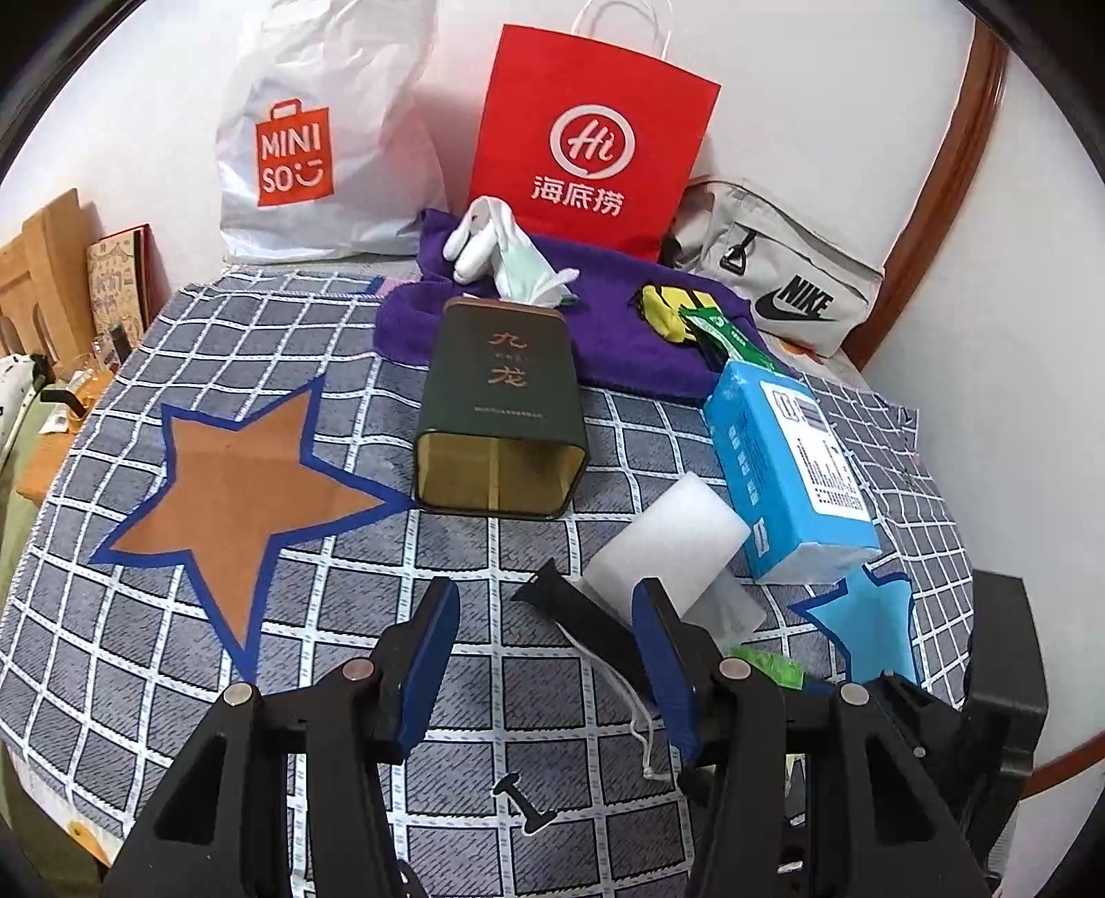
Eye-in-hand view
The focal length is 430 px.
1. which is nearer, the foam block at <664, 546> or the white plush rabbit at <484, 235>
The foam block is the nearer one.
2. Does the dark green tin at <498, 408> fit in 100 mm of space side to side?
Yes.
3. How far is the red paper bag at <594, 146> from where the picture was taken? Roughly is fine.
The depth is 33 cm.
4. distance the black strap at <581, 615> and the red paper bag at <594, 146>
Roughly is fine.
Estimated: 42 cm.
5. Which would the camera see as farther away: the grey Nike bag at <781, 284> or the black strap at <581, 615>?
The grey Nike bag, it's more distant.
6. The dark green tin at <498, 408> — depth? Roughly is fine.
About 19 cm.
